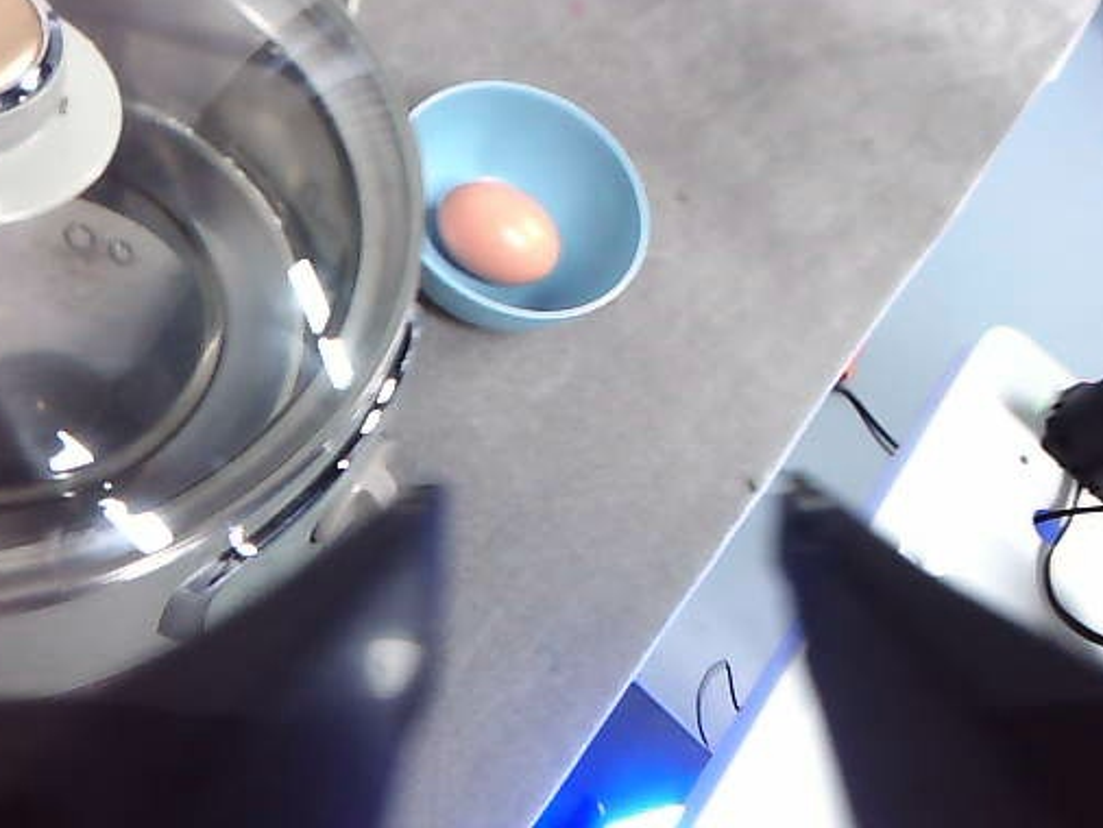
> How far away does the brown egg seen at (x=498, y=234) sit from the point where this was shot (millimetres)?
444
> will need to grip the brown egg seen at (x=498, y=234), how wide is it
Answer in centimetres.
5.9
